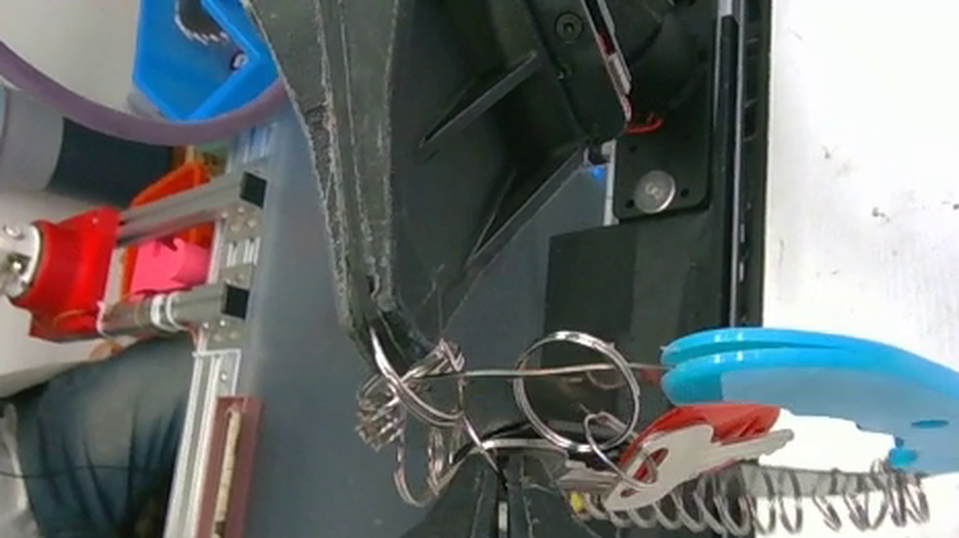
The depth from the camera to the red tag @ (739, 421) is 151 millimetres.
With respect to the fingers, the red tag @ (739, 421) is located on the right.
